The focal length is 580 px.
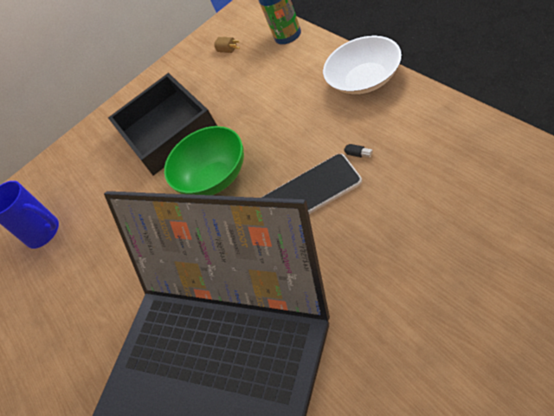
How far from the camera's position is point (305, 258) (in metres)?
0.73

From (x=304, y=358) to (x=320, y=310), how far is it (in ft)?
0.22

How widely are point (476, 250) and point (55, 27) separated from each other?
3.712ft

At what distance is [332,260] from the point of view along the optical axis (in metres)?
0.85

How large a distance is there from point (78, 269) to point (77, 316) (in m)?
0.10

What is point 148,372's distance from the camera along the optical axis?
0.82 m

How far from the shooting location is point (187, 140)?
1.05m

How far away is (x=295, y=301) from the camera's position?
0.79 meters

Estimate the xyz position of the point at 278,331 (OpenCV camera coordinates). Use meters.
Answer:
(0.002, 0.170, 0.798)

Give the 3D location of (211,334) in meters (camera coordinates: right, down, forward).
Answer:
(-0.094, 0.182, 0.828)

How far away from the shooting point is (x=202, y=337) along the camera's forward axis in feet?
2.72

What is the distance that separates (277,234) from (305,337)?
0.15 m

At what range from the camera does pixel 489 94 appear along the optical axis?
2.10 meters

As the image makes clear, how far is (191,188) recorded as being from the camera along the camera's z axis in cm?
102.3

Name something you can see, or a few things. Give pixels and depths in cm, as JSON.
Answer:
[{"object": "phone", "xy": [320, 183], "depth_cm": 93.3}, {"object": "plug", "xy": [357, 151], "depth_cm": 94.0}, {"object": "bowl", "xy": [362, 64], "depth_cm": 107.1}, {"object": "mug", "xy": [22, 214], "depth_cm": 101.5}]

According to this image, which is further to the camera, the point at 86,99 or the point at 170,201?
the point at 86,99

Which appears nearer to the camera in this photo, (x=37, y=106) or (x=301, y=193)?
(x=301, y=193)

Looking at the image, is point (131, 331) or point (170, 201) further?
point (131, 331)
